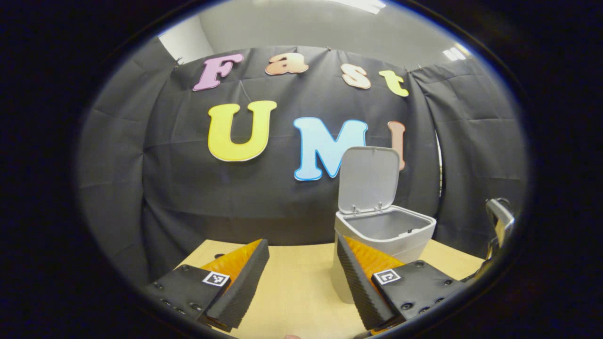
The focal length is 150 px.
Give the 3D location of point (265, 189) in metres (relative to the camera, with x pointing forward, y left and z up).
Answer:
(0.669, 0.160, -0.083)

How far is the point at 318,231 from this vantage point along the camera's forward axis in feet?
2.350

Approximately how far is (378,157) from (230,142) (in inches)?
24.14

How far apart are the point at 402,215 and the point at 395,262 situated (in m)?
0.404

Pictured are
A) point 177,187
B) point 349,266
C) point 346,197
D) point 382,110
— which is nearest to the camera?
point 349,266

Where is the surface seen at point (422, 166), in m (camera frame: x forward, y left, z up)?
(0.741, -0.792, 0.055)

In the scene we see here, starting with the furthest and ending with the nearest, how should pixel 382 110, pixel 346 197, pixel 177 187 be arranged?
pixel 382 110
pixel 177 187
pixel 346 197

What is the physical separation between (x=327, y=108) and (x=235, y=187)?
63.2 centimetres

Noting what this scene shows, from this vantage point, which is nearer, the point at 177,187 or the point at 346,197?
the point at 346,197

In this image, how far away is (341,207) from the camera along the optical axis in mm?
423

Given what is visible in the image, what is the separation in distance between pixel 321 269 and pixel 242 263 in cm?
51.4

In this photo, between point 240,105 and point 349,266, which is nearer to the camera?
point 349,266

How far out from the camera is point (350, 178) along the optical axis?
41.4cm

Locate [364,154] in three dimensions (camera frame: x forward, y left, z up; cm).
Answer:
(40.9, -18.6, 6.4)

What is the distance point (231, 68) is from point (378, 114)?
929 millimetres

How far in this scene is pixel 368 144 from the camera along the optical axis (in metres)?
0.740

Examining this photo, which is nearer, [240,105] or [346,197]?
[346,197]

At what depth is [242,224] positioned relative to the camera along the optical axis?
656 mm

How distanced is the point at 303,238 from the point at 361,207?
16.29 inches

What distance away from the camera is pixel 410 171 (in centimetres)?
75.5

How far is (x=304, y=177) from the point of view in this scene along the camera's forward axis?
680 millimetres

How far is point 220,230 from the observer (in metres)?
0.638

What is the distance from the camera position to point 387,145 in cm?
77.0
